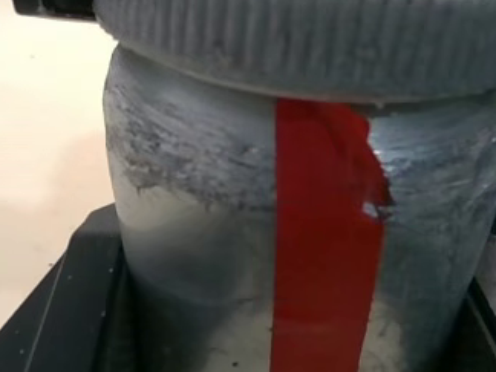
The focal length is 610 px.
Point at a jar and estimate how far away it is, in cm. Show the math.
Pixel: (305, 314)
Edge pixels: (117, 210), (495, 210)
Size in pixels = 495 - 117 = 378 px
Physical size ≈ 4.0 cm
Depth = focal length × physical size / size in pixels = 610 × 4.0 / 378 = 6.5 cm
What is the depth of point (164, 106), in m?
0.058
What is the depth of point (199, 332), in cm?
6.5
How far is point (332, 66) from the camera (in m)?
0.052
